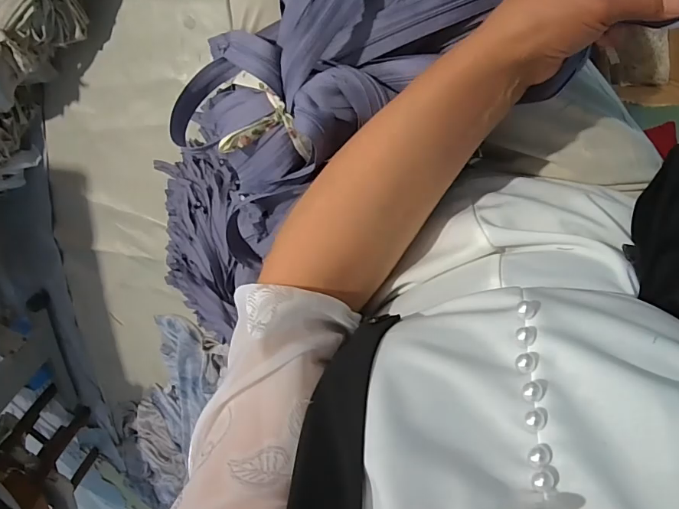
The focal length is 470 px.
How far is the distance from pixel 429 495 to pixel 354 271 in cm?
16.4

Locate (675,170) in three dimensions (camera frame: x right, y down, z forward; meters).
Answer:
(0.281, -0.083, 0.327)

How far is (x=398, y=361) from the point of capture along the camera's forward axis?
0.224 meters

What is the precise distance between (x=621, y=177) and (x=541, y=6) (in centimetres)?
17.6

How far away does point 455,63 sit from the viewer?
0.816ft

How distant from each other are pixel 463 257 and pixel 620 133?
174 millimetres

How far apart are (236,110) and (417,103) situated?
6.94 inches

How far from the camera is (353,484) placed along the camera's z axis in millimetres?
183

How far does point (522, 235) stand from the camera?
0.291m

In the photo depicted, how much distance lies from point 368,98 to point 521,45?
0.355ft

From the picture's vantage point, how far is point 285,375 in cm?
25.4

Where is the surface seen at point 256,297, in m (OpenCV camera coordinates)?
(-0.053, 0.026, 0.295)

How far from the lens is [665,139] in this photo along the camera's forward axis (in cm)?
41.3

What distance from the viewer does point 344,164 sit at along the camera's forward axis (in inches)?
11.32

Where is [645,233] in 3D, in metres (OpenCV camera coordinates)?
(0.219, -0.021, 0.290)

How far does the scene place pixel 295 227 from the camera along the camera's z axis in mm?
305

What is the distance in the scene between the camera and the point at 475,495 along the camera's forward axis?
0.159 metres
